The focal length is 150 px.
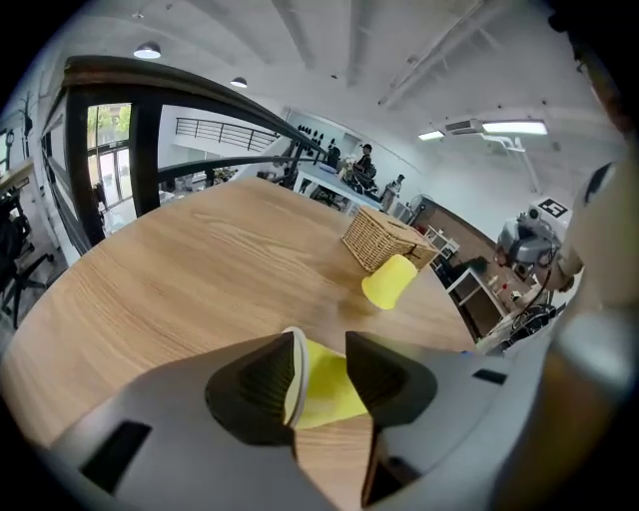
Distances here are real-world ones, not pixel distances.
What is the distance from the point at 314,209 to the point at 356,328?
379 millimetres

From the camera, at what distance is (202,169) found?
1.219 ft

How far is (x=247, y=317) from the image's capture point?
14.5 centimetres

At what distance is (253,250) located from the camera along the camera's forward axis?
22.4cm

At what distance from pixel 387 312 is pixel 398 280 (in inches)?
2.45

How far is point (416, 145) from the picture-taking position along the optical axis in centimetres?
388.8

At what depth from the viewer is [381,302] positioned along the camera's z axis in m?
0.238

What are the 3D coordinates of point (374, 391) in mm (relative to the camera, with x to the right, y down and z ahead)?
(31, 71, 62)

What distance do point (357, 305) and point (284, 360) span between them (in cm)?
16.7

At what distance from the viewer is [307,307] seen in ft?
0.609

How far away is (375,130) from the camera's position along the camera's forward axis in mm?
4001

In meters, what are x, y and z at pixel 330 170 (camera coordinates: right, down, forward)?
(0.173, -1.130, 1.737)

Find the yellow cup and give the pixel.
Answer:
(325, 383)

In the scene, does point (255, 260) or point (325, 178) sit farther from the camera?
point (325, 178)

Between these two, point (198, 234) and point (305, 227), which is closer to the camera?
point (198, 234)

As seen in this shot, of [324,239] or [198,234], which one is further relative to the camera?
[324,239]

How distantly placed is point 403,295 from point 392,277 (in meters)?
0.114

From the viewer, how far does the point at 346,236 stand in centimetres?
35.9
